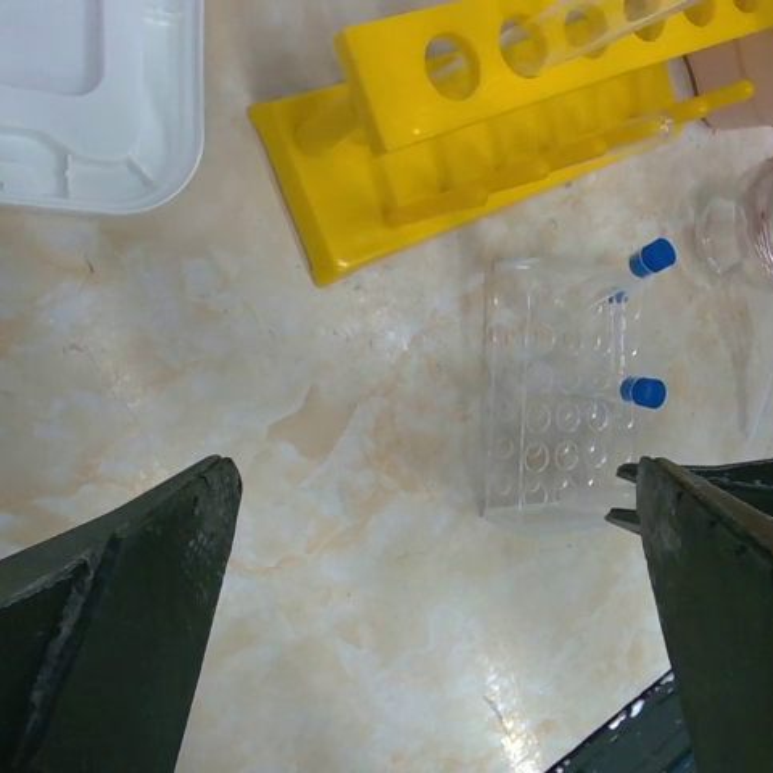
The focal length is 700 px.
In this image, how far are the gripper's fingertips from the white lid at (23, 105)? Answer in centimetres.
20.5 cm
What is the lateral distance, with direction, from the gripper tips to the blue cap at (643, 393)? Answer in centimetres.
8.7 cm to the right
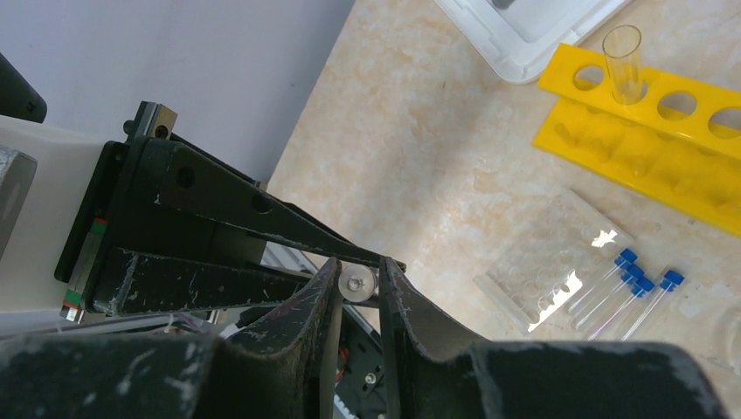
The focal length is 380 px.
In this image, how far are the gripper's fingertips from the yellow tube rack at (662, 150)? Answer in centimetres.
32.4 cm
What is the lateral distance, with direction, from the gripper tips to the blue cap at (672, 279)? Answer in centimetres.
26.5 cm to the right
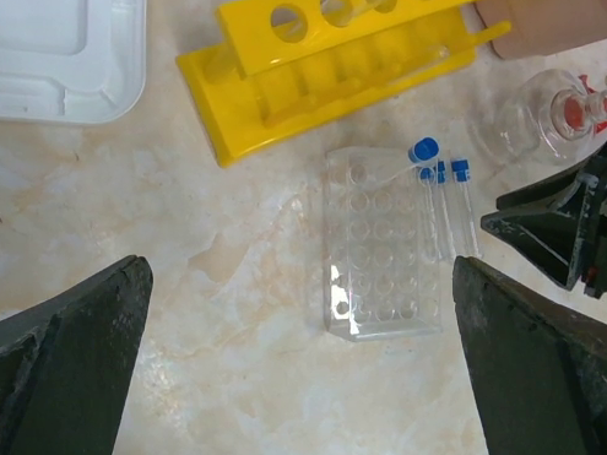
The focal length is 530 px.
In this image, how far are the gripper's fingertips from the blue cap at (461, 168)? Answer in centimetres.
30.4 cm
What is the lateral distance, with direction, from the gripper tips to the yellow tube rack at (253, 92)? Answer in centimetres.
3.1 cm to the left
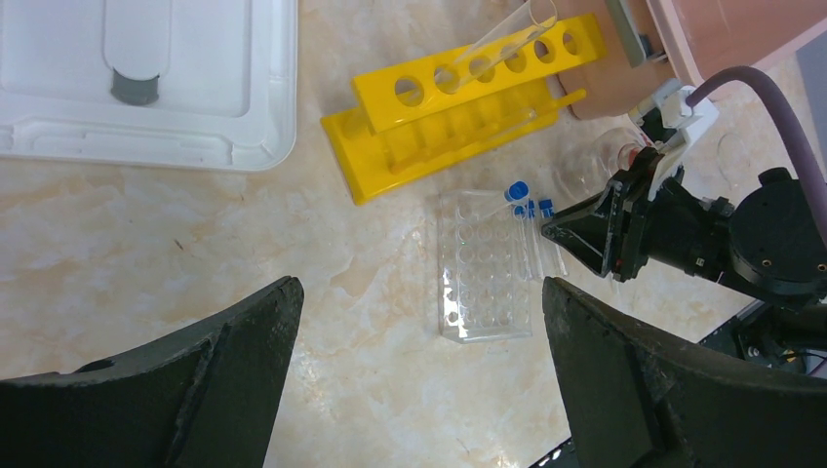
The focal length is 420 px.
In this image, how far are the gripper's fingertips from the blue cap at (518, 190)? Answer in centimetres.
19.4 cm
